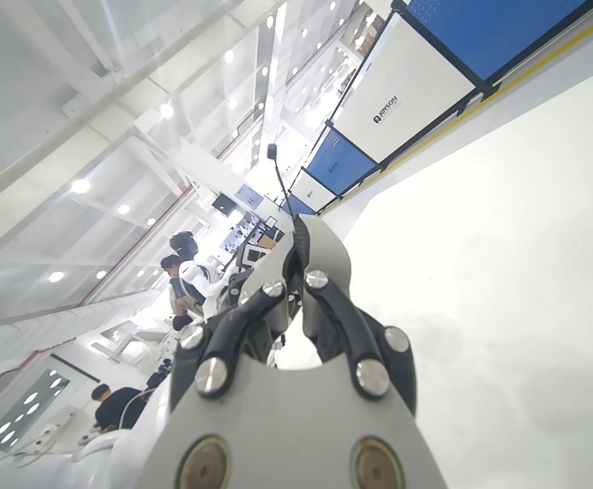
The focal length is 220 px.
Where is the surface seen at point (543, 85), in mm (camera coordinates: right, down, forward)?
(1562, -952, 1336)

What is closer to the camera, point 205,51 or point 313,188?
point 313,188

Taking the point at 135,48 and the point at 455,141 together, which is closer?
the point at 455,141

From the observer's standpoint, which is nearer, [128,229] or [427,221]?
[427,221]

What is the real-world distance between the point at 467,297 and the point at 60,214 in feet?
23.944

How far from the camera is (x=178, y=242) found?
5.471ft

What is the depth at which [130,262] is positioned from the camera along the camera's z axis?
687.6 cm

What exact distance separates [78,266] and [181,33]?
6.909 m

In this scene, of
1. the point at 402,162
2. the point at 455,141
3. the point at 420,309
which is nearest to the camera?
the point at 420,309

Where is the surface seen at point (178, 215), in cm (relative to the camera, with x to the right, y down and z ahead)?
(-425.0, -64.4, 721.2)

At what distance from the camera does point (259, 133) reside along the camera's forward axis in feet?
24.360

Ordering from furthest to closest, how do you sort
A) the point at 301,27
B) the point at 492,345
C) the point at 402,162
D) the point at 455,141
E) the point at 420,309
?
1. the point at 301,27
2. the point at 402,162
3. the point at 455,141
4. the point at 420,309
5. the point at 492,345

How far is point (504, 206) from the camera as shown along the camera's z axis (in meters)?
0.257

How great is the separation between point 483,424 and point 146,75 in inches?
299.04

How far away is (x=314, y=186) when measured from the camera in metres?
4.390

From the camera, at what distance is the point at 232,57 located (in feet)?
19.231

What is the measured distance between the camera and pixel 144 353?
5996 millimetres

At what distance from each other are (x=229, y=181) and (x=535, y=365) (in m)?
5.996

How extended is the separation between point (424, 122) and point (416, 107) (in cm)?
19.7

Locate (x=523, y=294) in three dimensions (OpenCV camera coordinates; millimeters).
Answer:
(197, 54, 184)

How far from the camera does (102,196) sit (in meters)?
5.399

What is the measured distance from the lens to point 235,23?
5.579 m

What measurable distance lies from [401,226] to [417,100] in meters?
2.463
